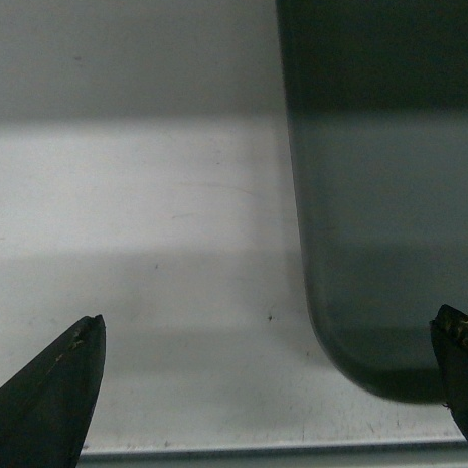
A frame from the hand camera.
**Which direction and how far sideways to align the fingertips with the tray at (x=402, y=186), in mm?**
right 52 mm

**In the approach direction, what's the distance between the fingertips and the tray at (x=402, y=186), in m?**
approximately 0.057 m

